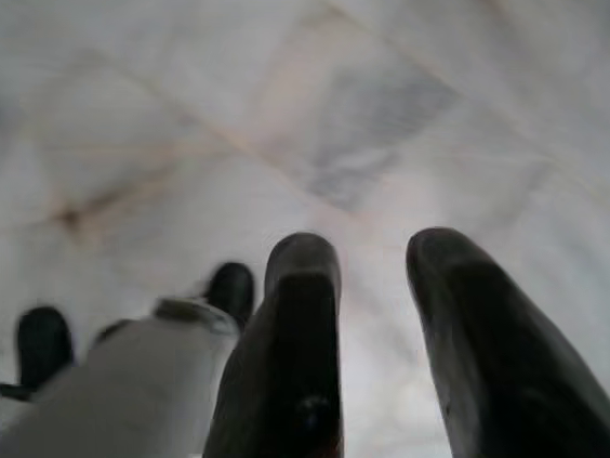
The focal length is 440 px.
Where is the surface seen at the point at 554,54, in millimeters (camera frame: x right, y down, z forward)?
(445, -311, 769)

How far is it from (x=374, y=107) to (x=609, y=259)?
0.482 meters

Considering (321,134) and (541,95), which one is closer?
(321,134)

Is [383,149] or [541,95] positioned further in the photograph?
[541,95]

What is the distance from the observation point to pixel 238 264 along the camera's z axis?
63.8cm

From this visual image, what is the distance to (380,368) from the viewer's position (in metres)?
0.636

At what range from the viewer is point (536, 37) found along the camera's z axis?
2.510 feet

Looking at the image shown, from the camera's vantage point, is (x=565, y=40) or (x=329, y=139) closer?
(x=329, y=139)

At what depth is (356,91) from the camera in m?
0.641

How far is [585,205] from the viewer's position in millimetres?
737

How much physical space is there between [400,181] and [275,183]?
0.601ft

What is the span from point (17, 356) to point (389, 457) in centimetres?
50.9

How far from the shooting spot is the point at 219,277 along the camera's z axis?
24.28 inches

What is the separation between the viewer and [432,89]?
0.663 metres

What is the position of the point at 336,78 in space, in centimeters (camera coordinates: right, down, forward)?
(4.6, -22.0, 64.1)

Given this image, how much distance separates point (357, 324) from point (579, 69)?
61.2 centimetres

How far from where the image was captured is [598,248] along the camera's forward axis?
73.1 centimetres
